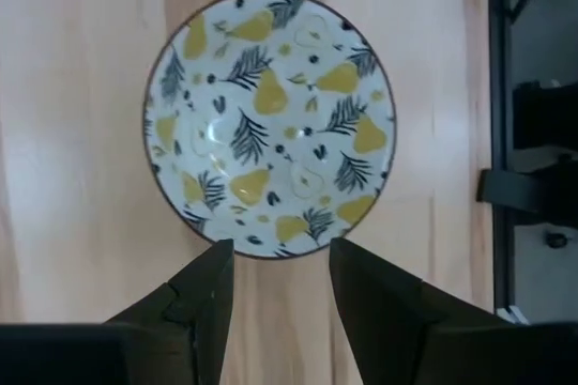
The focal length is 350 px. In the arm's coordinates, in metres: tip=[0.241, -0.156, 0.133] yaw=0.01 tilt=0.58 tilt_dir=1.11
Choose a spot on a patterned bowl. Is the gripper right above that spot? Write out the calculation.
Patterned bowl: at (271, 126)
Spot straight below the gripper: (248, 255)
Offset right in the picture ≈ 0.023 m
Offset up in the picture ≈ 0.074 m
Picture right, in the arm's axes = (cos(yaw), sin(yaw)) = (cos(0.01), sin(0.01)) = (1.000, 0.010)
Picture up, in the arm's axes = (-sin(yaw), cos(yaw)) = (-0.010, 1.000)
Move = offset right × picture right + offset up × picture up = 0.023 × (1.000, 0.010) + 0.074 × (-0.010, 1.000) = (0.022, 0.074) m
Target = tip + move = (0.241, -0.156) + (0.022, 0.074) = (0.263, -0.082) m
Length of the move = √(0.022² + 0.074²) = 0.077 m
Lined up (within 0.02 m)? 0.077 ≥ 0.02, so no
